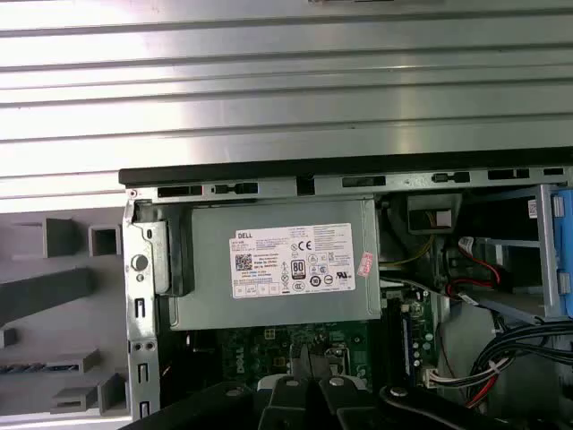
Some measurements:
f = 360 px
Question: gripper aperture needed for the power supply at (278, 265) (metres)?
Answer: 0.076

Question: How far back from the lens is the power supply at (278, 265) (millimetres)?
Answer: 223

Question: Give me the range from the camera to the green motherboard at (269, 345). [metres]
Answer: 0.359

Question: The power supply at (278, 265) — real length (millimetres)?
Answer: 112

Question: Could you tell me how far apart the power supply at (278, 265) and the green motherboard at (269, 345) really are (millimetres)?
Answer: 168

